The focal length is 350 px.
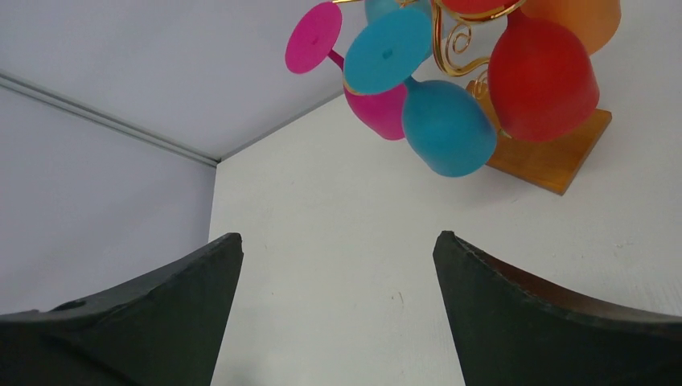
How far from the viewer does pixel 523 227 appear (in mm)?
488

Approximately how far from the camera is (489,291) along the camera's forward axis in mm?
95

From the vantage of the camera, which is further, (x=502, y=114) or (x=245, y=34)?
(x=245, y=34)

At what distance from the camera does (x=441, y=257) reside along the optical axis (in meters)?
0.139

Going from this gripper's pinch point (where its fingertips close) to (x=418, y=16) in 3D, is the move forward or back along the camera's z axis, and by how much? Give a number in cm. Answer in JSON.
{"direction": "forward", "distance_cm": 10.1}

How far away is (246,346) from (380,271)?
1.256 feet

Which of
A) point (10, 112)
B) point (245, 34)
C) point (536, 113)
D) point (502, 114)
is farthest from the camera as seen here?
point (10, 112)

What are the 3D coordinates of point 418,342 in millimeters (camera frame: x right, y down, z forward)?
(119, 227, 534)

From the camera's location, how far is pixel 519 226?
0.492 metres

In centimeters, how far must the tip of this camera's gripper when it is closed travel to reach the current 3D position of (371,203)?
52.5

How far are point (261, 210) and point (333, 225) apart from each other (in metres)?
0.252

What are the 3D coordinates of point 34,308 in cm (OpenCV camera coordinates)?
(-62.6, 22.9, 70.2)

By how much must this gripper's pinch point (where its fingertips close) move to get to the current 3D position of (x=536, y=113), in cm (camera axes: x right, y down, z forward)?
(16.8, -8.8, 14.5)

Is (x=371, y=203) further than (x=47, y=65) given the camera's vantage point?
No

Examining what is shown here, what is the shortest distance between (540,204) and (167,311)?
20.11 inches

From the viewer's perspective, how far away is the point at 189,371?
97 millimetres

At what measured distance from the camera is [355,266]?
0.651 meters

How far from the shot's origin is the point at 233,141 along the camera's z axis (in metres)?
1.041

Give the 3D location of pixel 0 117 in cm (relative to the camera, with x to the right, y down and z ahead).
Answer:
(-73.5, -16.9, 74.2)

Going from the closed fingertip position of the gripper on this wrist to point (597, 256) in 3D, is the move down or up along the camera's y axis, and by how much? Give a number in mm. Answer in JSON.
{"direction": "down", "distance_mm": 57}

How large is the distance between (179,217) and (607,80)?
3.320 ft

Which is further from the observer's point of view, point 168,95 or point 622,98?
point 168,95

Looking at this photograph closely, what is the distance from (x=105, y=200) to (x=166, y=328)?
0.949 metres

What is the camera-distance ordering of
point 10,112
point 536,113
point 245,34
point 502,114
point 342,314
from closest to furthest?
point 536,113
point 502,114
point 342,314
point 245,34
point 10,112

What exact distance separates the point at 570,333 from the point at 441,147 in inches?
10.90

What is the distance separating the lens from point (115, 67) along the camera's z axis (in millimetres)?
762

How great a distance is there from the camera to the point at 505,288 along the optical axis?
86mm
